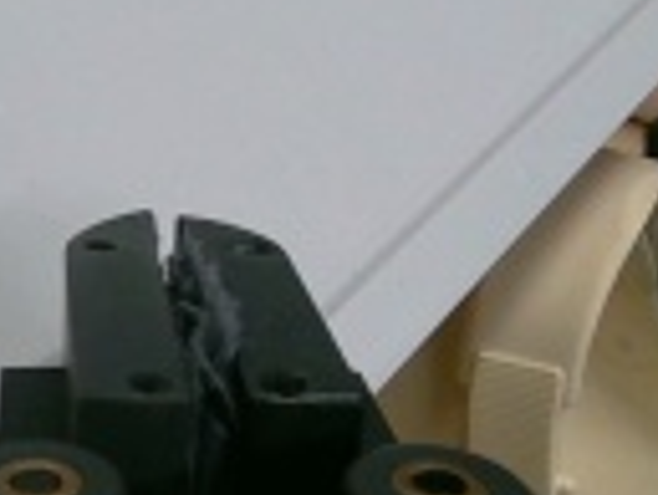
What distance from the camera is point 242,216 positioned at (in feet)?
0.421

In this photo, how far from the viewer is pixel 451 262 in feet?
0.448

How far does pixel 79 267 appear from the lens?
0.300ft

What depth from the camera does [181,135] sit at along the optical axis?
0.427ft

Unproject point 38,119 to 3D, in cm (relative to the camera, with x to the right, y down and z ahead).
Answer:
(-3.2, -1.4, 12.2)

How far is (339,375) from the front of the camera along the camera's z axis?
0.269 feet

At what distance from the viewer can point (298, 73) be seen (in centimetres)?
14.4

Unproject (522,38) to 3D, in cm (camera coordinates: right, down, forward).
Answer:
(2.6, -2.9, 16.6)

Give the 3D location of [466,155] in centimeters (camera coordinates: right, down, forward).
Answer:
(1.6, -1.2, 14.9)

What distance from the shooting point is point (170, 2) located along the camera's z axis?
0.460 feet

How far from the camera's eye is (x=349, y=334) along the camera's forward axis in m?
0.123

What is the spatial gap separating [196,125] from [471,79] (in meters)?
0.043

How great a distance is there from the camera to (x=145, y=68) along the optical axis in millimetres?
133
